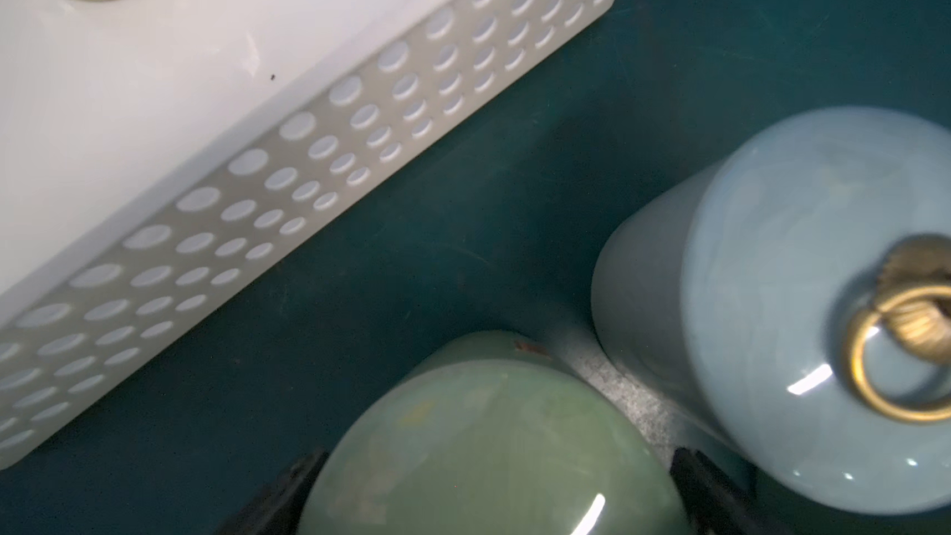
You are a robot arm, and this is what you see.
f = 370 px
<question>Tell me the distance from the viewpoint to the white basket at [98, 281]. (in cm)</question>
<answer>~8.6 centimeters</answer>
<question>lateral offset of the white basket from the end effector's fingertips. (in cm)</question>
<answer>9.4 centimeters left</answer>
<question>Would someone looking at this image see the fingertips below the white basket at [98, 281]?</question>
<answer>yes</answer>
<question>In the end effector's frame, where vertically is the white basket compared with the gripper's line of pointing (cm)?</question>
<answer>4.3 centimeters up</answer>
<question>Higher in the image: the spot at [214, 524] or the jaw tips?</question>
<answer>the jaw tips</answer>
